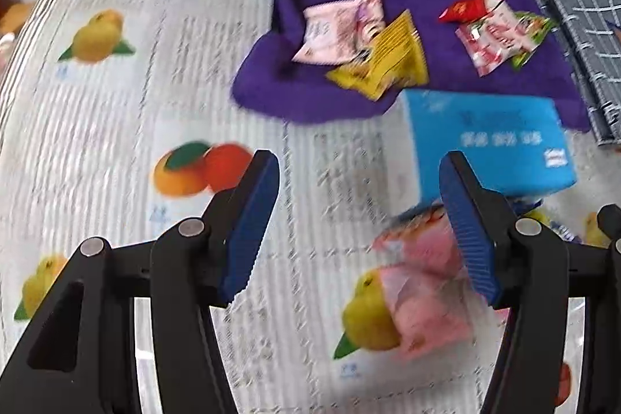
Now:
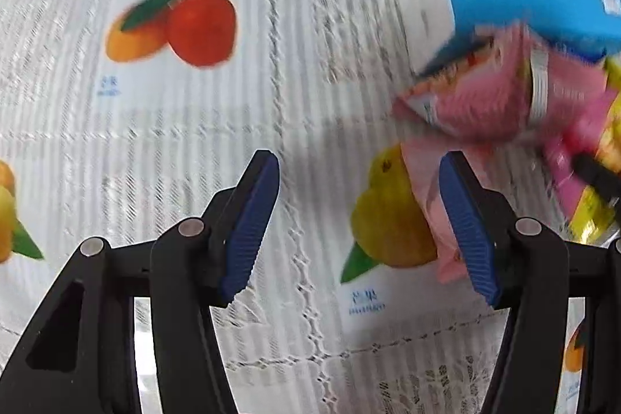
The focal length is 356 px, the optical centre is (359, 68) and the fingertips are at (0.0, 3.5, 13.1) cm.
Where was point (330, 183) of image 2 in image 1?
[327, 294]
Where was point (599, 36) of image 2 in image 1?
[537, 188]
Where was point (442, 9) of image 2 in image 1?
[413, 178]
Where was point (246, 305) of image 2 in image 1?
[267, 370]
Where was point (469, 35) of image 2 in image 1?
[430, 201]
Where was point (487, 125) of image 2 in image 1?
[438, 267]
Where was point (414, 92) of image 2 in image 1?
[389, 236]
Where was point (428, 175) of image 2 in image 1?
[397, 289]
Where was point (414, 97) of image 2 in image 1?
[388, 240]
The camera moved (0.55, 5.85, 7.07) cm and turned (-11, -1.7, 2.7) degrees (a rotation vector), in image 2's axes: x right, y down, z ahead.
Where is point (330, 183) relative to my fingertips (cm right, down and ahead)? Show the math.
In image 1: (327, 294)
Lens distortion: too large to triangulate
Estimated depth: about 16.6 cm
Right of the camera: about -1.4 cm
Down from the camera: about 5.6 cm
From the fingertips = (right, down, depth) - fingertips = (-1.4, 5.6, 16.6) - (0.0, 3.5, 13.1) = (-1.4, 2.1, 3.5) cm
Would closing now pinch that exact spot? no
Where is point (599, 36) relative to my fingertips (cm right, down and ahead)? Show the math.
In image 1: (537, 188)
Lens distortion: too large to triangulate
Estimated depth: about 17.8 cm
Right of the camera: about 14.5 cm
Down from the camera: about -1.9 cm
From the fingertips = (right, down, depth) - fingertips = (14.5, -1.9, 17.8) - (0.0, 3.5, 13.1) = (14.5, -5.4, 4.7) cm
Would closing now pinch that exact spot? no
